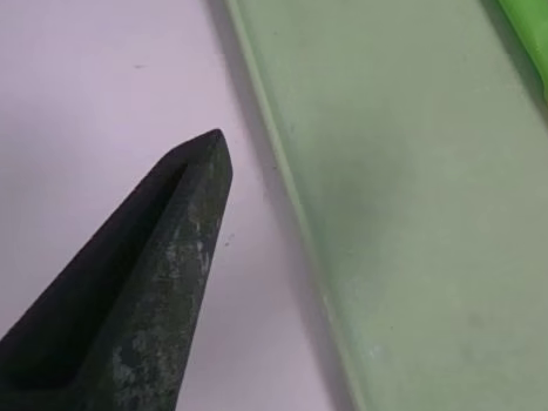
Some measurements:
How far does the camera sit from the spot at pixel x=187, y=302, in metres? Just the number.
0.110
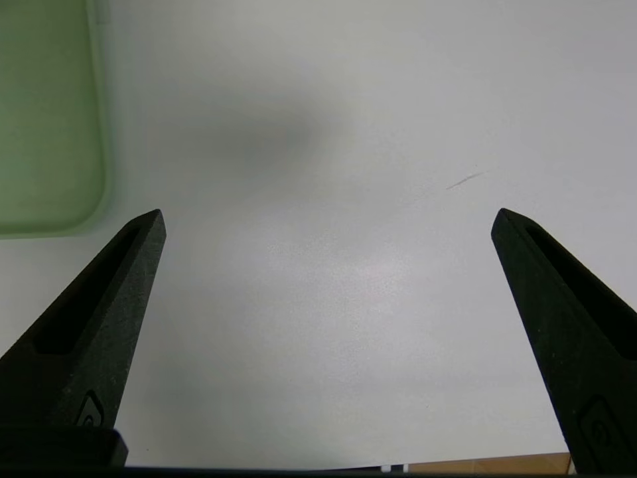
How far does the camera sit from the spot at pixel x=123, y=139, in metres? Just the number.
0.230
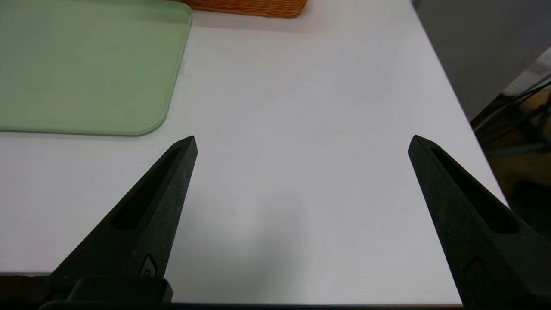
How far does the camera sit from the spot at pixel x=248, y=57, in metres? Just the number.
0.402
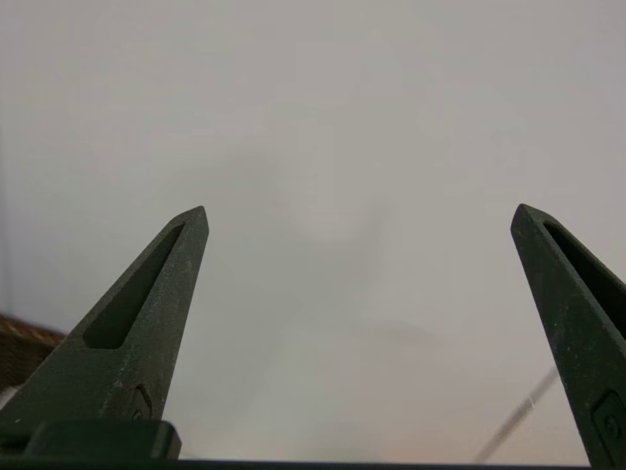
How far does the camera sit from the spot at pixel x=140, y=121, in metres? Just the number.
0.258
